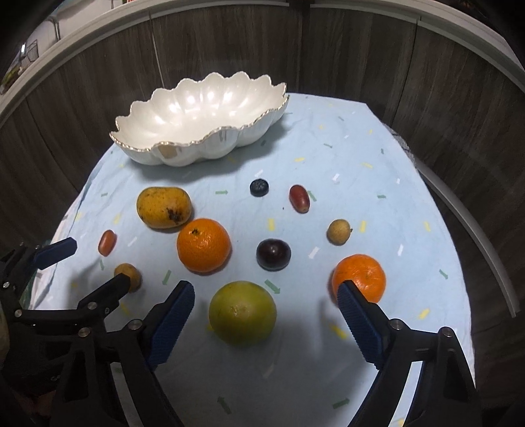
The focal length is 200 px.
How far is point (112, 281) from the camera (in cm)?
11.3
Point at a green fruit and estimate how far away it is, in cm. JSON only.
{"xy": [242, 313], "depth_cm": 11.5}
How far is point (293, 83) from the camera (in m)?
0.575
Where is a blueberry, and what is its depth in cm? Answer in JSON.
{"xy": [258, 187], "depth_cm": 21.6}
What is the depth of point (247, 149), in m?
0.272
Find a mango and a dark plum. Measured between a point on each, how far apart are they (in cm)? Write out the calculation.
Mango: at (163, 206), depth ~ 17.5 cm
Dark plum: at (273, 254), depth ~ 16.0 cm
Difference across the image ~ 11.1 cm
Depth difference = 17.5 - 16.0 = 1.5 cm
Distance = sqrt(difference across the image**2 + depth difference**2) = sqrt(11.1**2 + 1.5**2) = 11.2 cm
